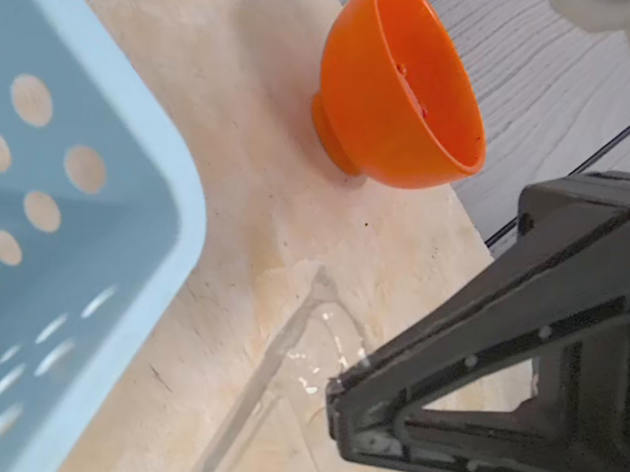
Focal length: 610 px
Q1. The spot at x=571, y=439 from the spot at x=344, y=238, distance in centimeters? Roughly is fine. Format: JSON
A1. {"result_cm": 20}

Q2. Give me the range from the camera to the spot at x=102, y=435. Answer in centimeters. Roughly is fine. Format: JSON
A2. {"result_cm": 17}

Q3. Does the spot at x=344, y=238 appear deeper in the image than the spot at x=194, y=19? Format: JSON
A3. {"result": true}

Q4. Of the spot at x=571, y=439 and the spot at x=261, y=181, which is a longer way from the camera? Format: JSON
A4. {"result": "spot at x=261, y=181"}

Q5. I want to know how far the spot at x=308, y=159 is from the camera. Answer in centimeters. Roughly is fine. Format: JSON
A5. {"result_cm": 34}

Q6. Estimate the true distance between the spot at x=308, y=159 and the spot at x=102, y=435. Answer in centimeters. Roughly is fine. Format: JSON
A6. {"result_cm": 20}

